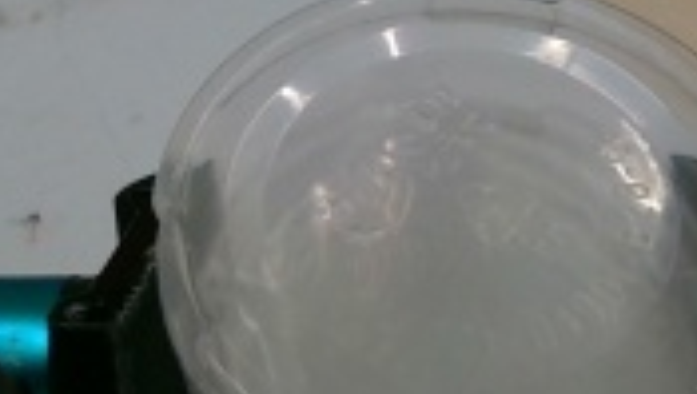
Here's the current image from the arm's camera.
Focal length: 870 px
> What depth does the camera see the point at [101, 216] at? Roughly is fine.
315 mm
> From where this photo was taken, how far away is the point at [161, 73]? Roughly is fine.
360 mm
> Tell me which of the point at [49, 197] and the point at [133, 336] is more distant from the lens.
the point at [49, 197]
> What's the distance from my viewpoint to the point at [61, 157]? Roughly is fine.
334 mm
